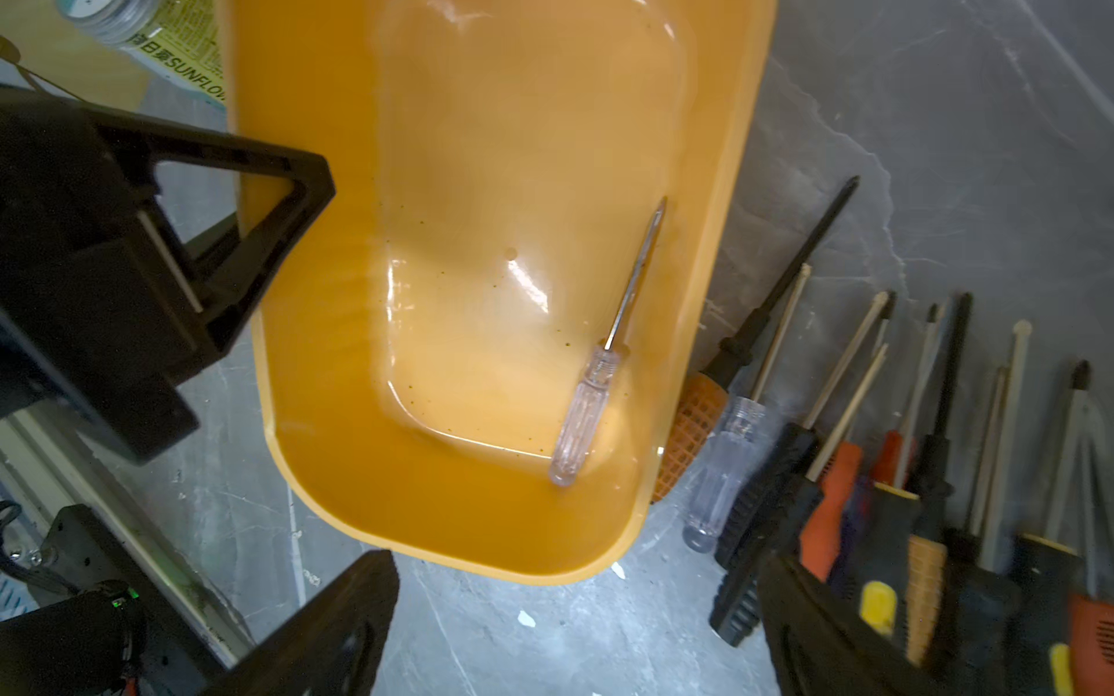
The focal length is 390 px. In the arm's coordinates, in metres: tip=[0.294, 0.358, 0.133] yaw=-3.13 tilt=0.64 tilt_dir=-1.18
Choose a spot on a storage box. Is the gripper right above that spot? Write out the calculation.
Storage box: at (314, 386)
Where the gripper would land: (616, 499)
Offset right in the picture ≈ -0.138 m
Offset up in the picture ≈ 0.046 m
Picture right, in the arm's axes = (cos(yaw), sin(yaw)) = (cos(-3.13), sin(-3.13)) = (-1.000, -0.012)
Picture up, in the arm's axes = (-sin(yaw), cos(yaw)) = (0.012, -1.000)
Move = offset right × picture right + offset up × picture up = -0.138 × (-1.000, -0.012) + 0.046 × (0.012, -1.000) = (0.139, -0.044) m
Target = tip + move = (0.294, 0.358) + (0.139, -0.044) = (0.433, 0.314) m
Distance to move = √(0.139² + (-0.044)²) = 0.146 m
Lined up (within 0.02 m)? 0.146 ≥ 0.02, so no
